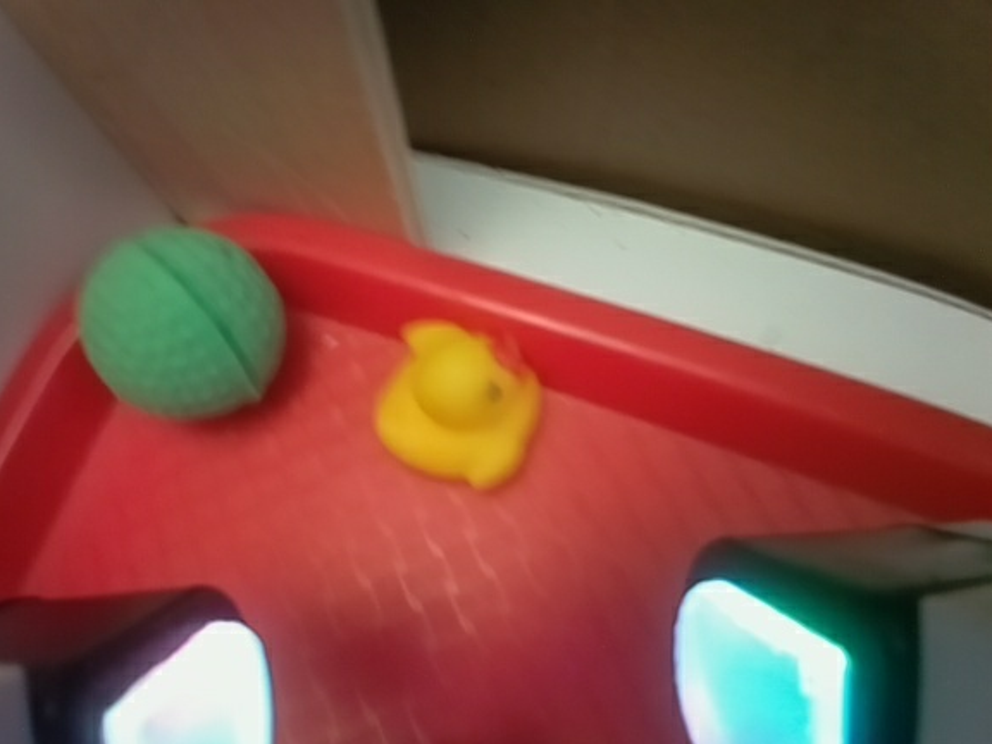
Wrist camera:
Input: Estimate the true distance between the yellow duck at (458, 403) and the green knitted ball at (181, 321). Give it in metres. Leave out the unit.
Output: 0.055
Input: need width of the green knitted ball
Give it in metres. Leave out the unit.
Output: 0.040
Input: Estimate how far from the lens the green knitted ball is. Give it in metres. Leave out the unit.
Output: 0.105
